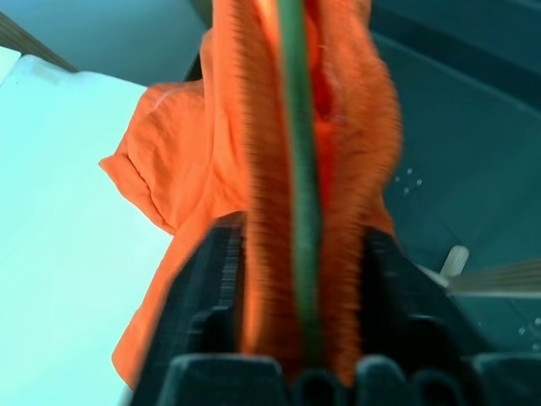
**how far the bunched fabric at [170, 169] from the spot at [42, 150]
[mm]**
258 millimeters.

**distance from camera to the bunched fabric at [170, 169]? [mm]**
241 millimeters.

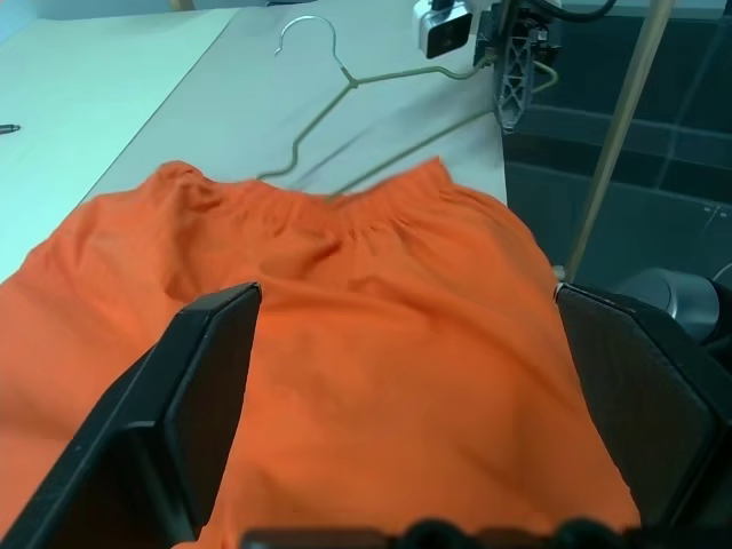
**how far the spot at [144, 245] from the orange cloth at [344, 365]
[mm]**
177 millimeters.

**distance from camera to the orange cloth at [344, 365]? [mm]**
259 millimeters.

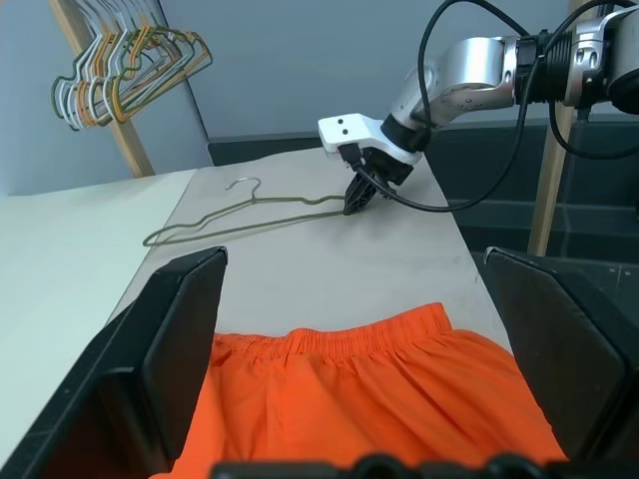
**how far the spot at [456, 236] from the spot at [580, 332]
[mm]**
370 millimeters.

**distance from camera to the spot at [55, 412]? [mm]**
57 millimeters.

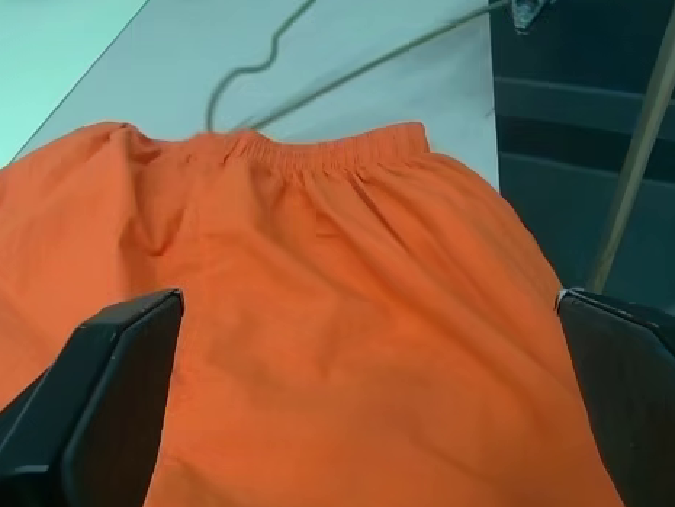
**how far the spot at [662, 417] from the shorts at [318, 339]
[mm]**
222 millimeters.

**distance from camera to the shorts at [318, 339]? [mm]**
290 millimeters.

